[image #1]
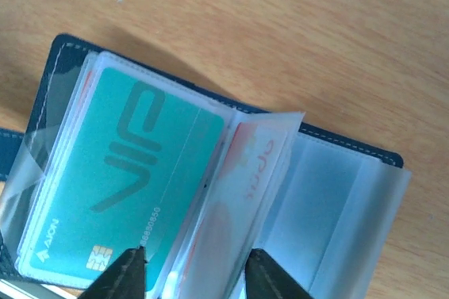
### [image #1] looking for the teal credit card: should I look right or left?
left

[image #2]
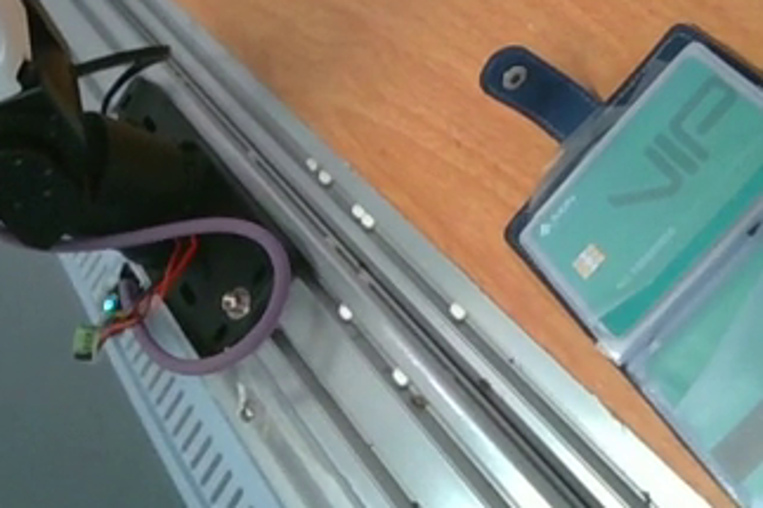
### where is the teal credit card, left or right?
right

